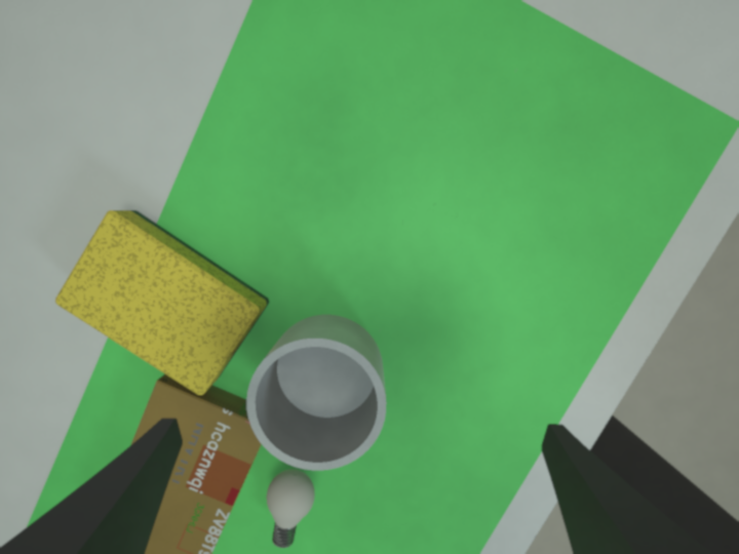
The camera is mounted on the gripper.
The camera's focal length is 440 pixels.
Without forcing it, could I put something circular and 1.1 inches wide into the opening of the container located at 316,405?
yep
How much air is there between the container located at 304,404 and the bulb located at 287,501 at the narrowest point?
1.2 inches
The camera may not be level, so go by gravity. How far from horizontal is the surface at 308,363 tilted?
0°
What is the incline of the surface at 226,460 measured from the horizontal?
0°
